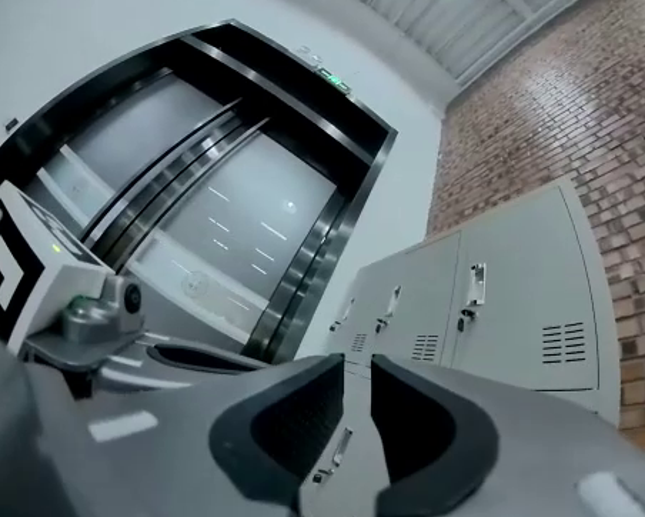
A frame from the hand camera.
- Who's closer to the camera, the locker handle seen at (340, 446) or pixel (180, 124)? Answer in JSON.
- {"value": "locker handle seen at (340, 446)"}
